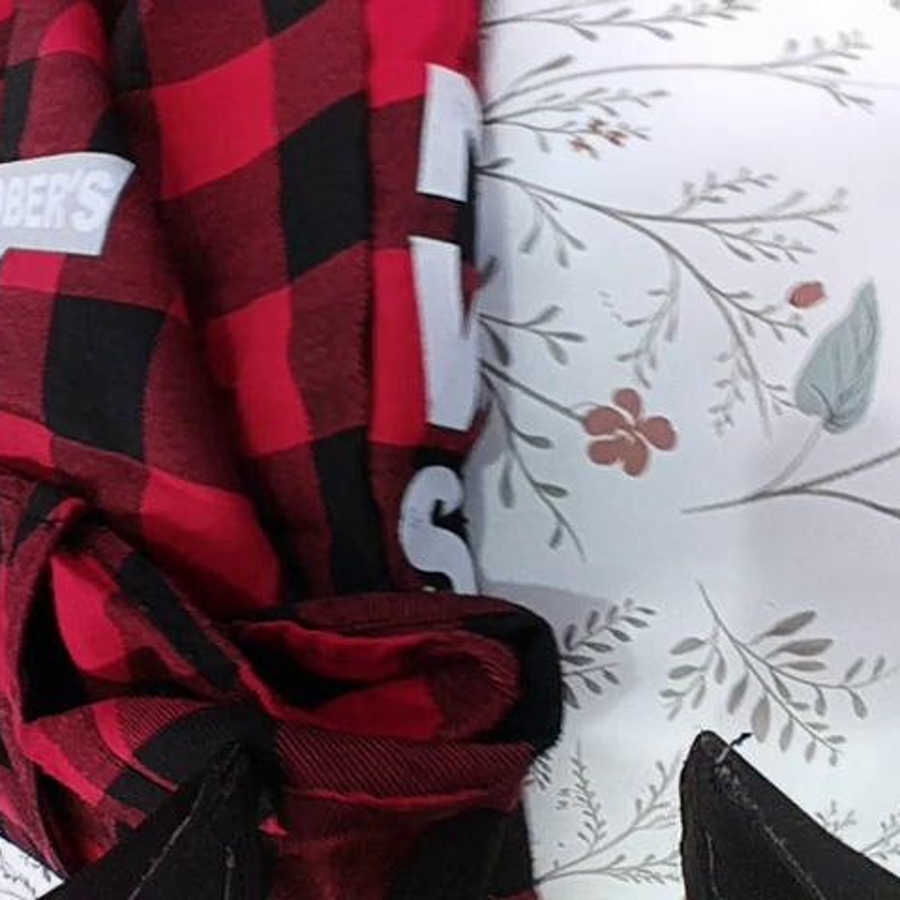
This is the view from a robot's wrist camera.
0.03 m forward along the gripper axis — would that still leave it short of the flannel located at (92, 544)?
yes
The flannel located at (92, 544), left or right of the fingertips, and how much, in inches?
left: 3.5 in
